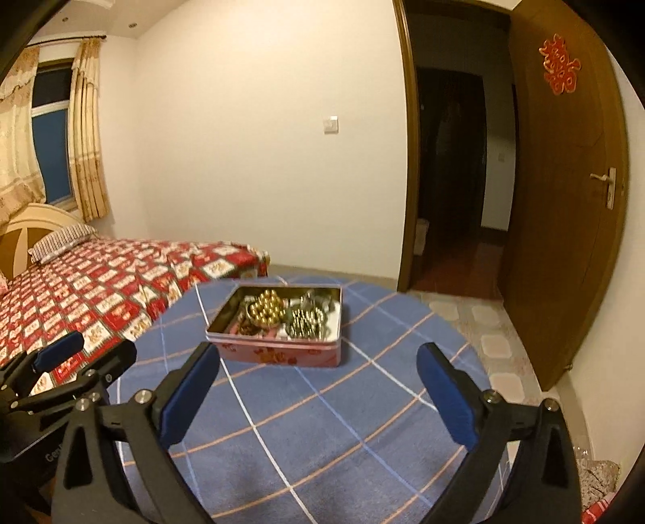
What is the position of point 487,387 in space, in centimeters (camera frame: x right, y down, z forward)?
(22.7, 14.7, 24.2)

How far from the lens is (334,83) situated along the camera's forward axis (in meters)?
1.114

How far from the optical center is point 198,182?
1670 millimetres

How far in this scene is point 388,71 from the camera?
98.4 centimetres

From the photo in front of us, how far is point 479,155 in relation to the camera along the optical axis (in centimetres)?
220.3

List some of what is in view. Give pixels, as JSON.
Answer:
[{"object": "gold bead bracelet", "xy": [264, 308]}, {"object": "open wooden door", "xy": [564, 181]}]

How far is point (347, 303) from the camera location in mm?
460

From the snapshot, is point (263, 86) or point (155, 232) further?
point (155, 232)

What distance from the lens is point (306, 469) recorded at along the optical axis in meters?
0.195

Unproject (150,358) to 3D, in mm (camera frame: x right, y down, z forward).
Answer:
(-272, 138, 328)

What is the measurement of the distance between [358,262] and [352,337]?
4.123ft

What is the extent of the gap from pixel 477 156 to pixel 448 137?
16.58 inches

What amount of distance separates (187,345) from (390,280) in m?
1.423

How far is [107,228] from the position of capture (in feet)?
5.561

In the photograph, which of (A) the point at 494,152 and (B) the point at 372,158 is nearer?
(B) the point at 372,158

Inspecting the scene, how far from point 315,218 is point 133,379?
1401 millimetres

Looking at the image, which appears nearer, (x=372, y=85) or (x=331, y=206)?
(x=372, y=85)

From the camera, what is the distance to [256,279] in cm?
56.3
